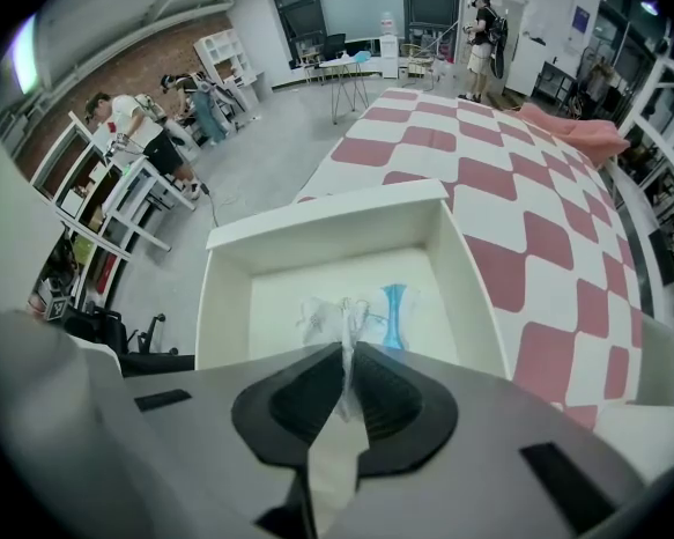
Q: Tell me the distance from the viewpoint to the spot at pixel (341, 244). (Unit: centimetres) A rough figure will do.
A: 14 cm
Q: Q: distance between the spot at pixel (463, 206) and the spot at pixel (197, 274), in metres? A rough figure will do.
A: 1.72 m
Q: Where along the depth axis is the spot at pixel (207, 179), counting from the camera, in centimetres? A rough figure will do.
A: 182 cm
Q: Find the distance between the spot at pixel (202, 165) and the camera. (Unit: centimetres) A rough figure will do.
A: 205 cm
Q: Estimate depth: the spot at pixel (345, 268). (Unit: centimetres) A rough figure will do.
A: 14 cm
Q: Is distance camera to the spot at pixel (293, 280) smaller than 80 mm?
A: no
